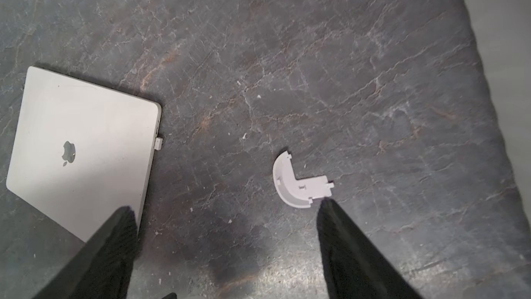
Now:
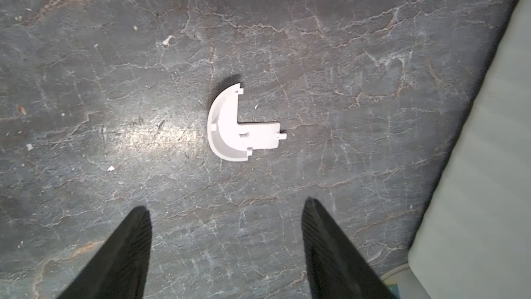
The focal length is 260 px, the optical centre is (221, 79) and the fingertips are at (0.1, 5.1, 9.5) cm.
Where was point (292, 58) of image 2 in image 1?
[316, 129]
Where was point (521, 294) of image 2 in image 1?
out of view
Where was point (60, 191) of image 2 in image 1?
[206, 239]
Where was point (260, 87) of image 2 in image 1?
[303, 152]
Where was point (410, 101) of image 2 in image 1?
[433, 139]
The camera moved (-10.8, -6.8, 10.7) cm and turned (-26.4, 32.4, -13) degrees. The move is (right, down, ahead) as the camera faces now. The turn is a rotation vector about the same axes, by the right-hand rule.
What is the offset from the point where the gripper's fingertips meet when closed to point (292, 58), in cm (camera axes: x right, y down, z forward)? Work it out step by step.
Match in image 1: (316, 129)
Lens distortion: small
Without the rotation = (316, 129) rotated by (26.4, -32.4, 13) degrees = (164, 8)
Parallax in x = 164 − 292 = -128 px
Pixels from centre = 164 − 221 = -57 px
Depth = (focal length × move right − pixels from centre × move ahead) / parallax = (260 × (-10.8) − (-57) × 10.7) / (-128) = (-2808 − (-609.9)) / (-128) = -2198.1 / (-128) = 17.2 cm
Right of the camera = (x − centre x) × depth / focal length = (292 − 221) × 17.2 / 260 = 4.7 cm
Down from the camera = (y − centre y) × depth / focal length = (58 − 79) × 17.2 / 260 = -1.4 cm
Offset = (right, down, depth) − fingertips = (4.7, -1.4, 17.2) − (0.1, 5.1, 9.5) = (4.6, -6.5, 7.7) cm
Between the fingers? no
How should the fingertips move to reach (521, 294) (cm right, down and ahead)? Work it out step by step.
Match in image 1: out of view, so can't triangulate
Estimated depth ≈ 15.2 cm
Right of the camera ≈ 17.5 cm
Down from the camera ≈ 11.8 cm
Offset = (right, down, depth) − fingertips = (17.5, 11.8, 15.2) − (0.1, 5.1, 9.5) = (17.4, 6.7, 5.7) cm
Between the fingers? no
